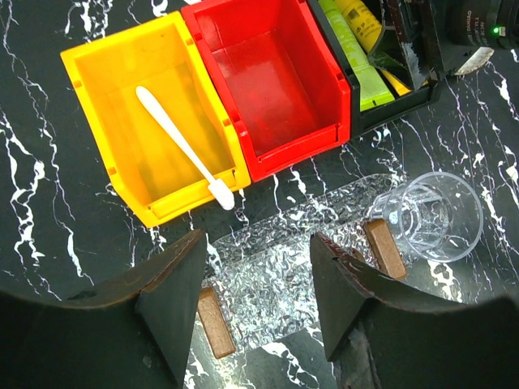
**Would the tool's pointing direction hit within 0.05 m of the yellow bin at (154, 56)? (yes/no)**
no

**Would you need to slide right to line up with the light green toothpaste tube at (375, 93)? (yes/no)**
yes

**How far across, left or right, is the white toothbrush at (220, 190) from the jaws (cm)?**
Approximately 3.8 cm left.

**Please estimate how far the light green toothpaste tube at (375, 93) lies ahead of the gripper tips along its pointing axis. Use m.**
Close to 0.231 m.

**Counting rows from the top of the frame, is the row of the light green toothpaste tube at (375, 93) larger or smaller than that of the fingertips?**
The row number is smaller for the light green toothpaste tube at (375, 93).

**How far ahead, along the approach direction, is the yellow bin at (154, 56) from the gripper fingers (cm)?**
Approx. 24.5 cm.

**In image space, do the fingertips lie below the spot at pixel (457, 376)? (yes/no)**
No.

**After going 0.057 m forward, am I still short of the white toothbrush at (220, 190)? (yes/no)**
yes

